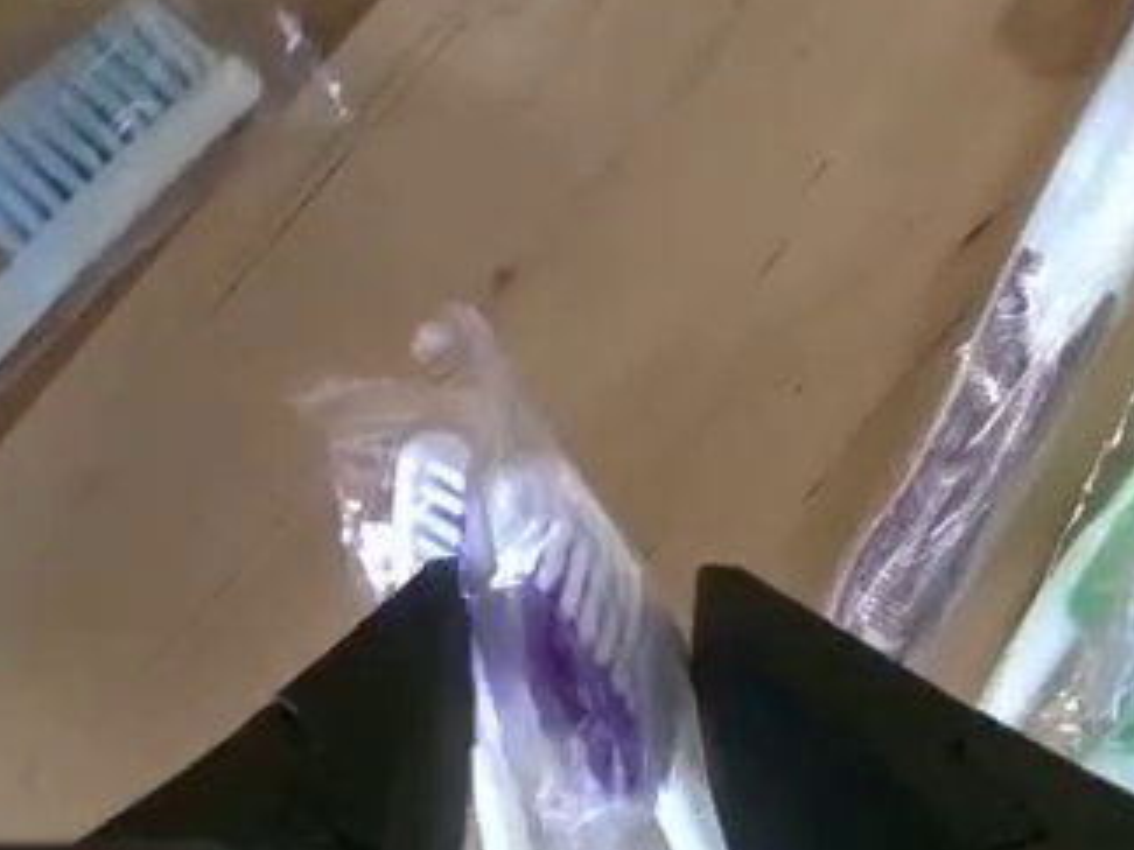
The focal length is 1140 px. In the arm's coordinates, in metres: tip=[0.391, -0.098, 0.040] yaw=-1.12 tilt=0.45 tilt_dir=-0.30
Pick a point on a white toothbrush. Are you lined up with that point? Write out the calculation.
White toothbrush: pixel (103, 124)
Going straight down, the gripper lands at: (577, 623)
Gap right in the image ≈ -0.043 m
Gap up in the image ≈ 0.049 m
Image right, in the arm's axes = (cos(yaw), sin(yaw)) = (cos(-1.12), sin(-1.12)) = (0.436, -0.900)
Image up, in the arm's axes = (-sin(yaw), cos(yaw)) = (0.900, 0.436)
Move = gap right × image right + gap up × image up = -0.043 × (0.436, -0.900) + 0.049 × (0.900, 0.436) = (0.025, 0.060) m
New position = tip + move = (0.391, -0.098) + (0.025, 0.060) = (0.416, -0.038) m
Length of the move = √(0.025² + 0.060²) = 0.065 m
Lined up (within 0.02 m)? 0.065 ≥ 0.02, so no
